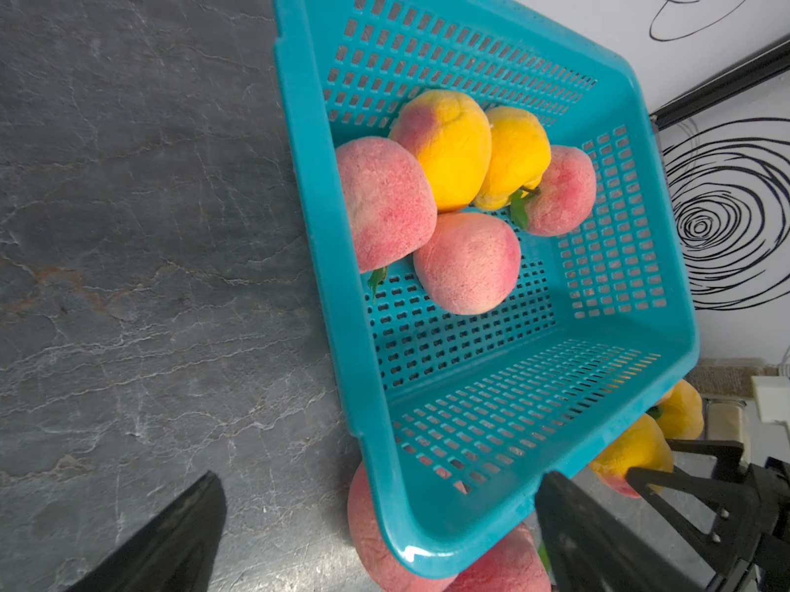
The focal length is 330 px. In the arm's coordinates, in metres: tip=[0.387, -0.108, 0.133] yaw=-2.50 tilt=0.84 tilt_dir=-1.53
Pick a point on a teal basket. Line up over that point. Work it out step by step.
Teal basket: at (489, 399)
Going straight down, the gripper lands at: (268, 425)
Gap right in the picture ~ 0.143 m
Gap up in the picture ~ 0.009 m
Picture right, in the arm's axes = (cos(yaw), sin(yaw)) = (cos(-2.50), sin(-2.50)) = (-0.801, -0.598)
Picture up, in the arm's axes = (-sin(yaw), cos(yaw)) = (0.598, -0.801)
Move = gap right * picture right + gap up * picture up = 0.143 * (-0.801, -0.598) + 0.009 * (0.598, -0.801) = (-0.109, -0.093) m
Goal = tip + move = (0.387, -0.108) + (-0.109, -0.093) = (0.278, -0.201) m
Length of the move = sqrt((-0.109)**2 + (-0.093)**2) = 0.143 m
Lined up to begin with (within 0.02 m)? 0.143 >= 0.02, so no
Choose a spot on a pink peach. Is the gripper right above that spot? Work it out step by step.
Pink peach: at (387, 192)
Going straight down, the gripper lands at: (268, 425)
Gap right in the picture ~ 0.032 m
Gap up in the picture ~ 0.113 m
Picture right, in the arm's axes = (cos(yaw), sin(yaw)) = (cos(-2.50), sin(-2.50)) = (-0.801, -0.598)
Picture up, in the arm's axes = (-sin(yaw), cos(yaw)) = (0.598, -0.801)
Move = gap right * picture right + gap up * picture up = 0.032 * (-0.801, -0.598) + 0.113 * (0.598, -0.801) = (0.042, -0.110) m
Goal = tip + move = (0.387, -0.108) + (0.042, -0.110) = (0.429, -0.218) m
Length of the move = sqrt(0.042**2 + (-0.110)**2) = 0.118 m
Lined up (within 0.02 m)? 0.118 >= 0.02, so no
